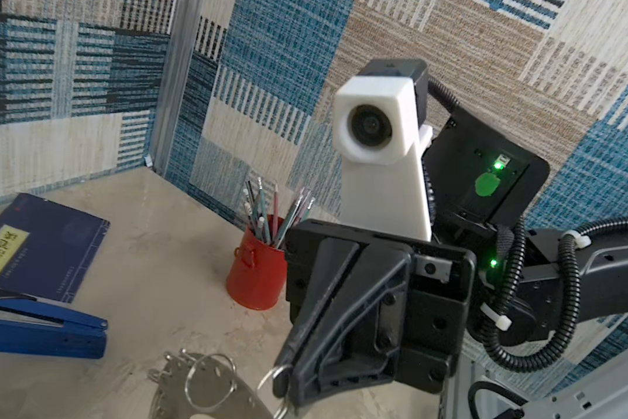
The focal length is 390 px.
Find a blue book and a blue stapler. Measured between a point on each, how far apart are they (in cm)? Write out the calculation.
Blue book: at (33, 253), depth ≈ 52.7 cm
Blue stapler: at (6, 322), depth ≈ 41.6 cm
Difference across the image ≈ 7.9 cm
Depth difference = 52.7 - 41.6 = 11.1 cm
Total distance = √(difference across the image² + depth difference²) = √(7.9² + 11.1²) = 13.6 cm
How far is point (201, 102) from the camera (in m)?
0.819
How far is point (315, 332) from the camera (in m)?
0.157
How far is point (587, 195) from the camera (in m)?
0.603
